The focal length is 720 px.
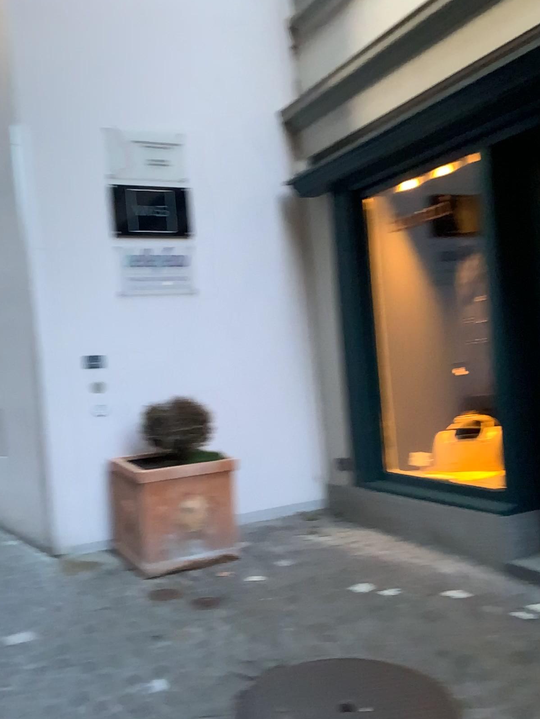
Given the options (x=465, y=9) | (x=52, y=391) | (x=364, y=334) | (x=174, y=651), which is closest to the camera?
(x=174, y=651)

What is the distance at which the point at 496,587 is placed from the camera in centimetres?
324

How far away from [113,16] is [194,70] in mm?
568

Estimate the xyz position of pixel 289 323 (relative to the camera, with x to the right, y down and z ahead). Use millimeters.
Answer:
(128, -233, 4751)

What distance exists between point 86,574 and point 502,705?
7.46 feet

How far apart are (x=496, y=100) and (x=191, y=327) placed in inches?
86.2

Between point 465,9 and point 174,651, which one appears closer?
point 174,651

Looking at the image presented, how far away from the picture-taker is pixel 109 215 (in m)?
4.32

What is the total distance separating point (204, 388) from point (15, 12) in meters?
2.43

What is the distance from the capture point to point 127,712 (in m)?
2.36

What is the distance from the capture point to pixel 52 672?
2668mm

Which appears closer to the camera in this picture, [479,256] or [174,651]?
[174,651]

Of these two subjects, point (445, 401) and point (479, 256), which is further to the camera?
point (445, 401)

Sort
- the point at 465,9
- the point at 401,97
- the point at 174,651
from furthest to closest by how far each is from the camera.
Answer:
the point at 401,97, the point at 465,9, the point at 174,651

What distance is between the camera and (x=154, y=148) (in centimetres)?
443

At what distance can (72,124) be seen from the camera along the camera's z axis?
167 inches

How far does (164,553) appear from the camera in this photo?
3814 mm

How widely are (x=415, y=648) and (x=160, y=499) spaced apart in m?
1.61

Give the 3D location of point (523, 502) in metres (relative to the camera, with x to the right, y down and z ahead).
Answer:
(1.26, 0.72, 3.63)

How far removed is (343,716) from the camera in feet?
7.49

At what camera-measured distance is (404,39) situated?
3.70m

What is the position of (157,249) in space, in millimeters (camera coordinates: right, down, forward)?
(-701, -686, 4496)

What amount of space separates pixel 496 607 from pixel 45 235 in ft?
10.1
